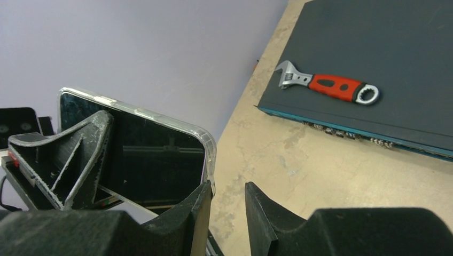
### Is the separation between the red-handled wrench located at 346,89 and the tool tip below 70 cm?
Yes

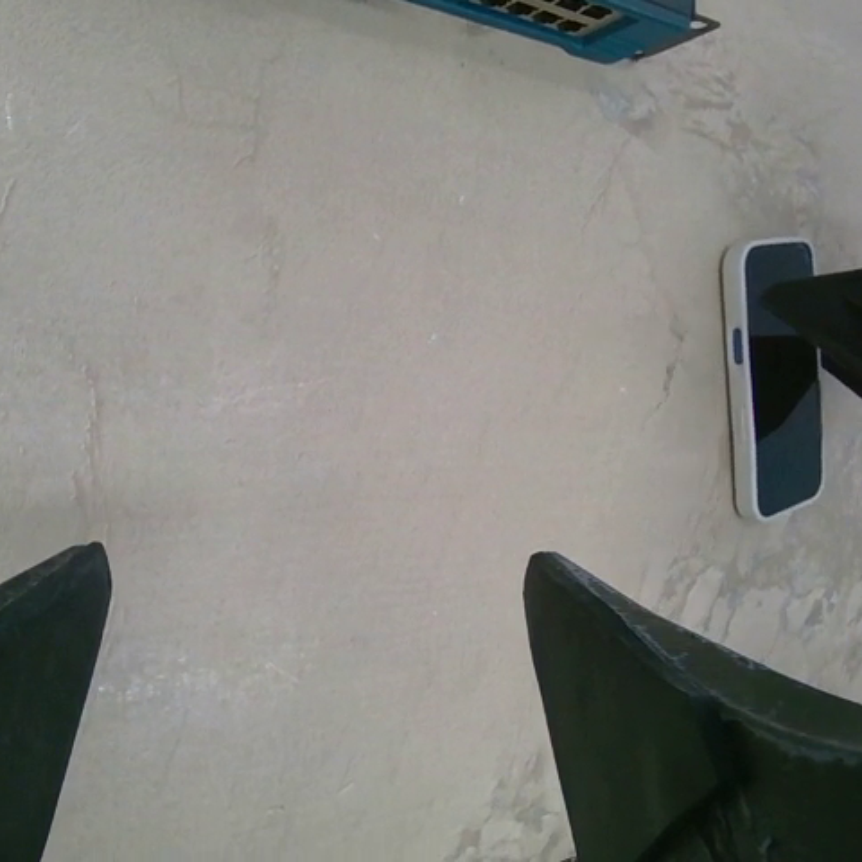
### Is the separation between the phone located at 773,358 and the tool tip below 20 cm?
No

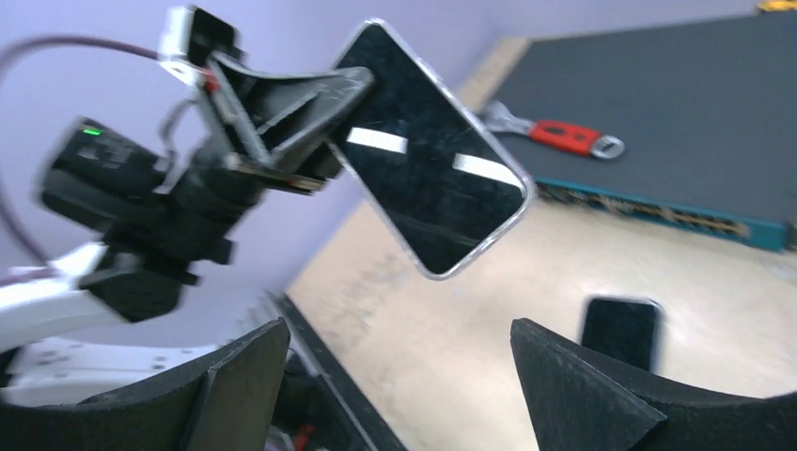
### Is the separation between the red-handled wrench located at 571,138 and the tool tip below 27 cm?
No

